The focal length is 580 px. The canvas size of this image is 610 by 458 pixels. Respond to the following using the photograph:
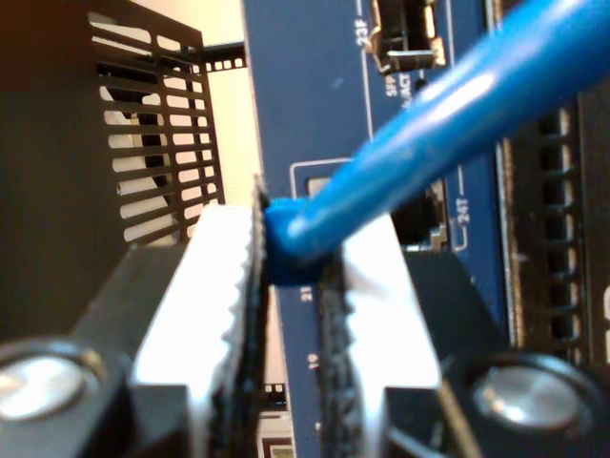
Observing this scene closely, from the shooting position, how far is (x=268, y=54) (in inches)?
4.43

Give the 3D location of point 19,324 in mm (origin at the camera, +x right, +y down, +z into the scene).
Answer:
(-137, 46, 275)

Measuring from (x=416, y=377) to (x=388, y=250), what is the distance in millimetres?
30

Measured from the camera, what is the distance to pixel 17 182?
0.279m

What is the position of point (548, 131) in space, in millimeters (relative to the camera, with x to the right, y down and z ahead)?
(38, -15, 94)

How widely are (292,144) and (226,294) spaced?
4.4 centimetres

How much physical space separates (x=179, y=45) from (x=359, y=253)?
0.434m

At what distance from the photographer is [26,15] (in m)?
0.290

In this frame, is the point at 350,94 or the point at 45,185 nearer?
the point at 350,94

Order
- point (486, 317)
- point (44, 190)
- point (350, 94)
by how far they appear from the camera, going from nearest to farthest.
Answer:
point (486, 317) < point (350, 94) < point (44, 190)

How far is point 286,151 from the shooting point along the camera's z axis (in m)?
0.115

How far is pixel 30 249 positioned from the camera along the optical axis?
28.4cm

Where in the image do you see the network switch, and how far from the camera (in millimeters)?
[324,115], 112 millimeters

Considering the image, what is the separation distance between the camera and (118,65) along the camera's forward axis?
37.4 centimetres

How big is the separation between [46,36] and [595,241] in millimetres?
298

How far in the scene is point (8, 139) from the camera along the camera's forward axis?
0.274m

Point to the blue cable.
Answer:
[457,94]

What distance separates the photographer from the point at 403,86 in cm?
10.7

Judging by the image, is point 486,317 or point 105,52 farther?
point 105,52
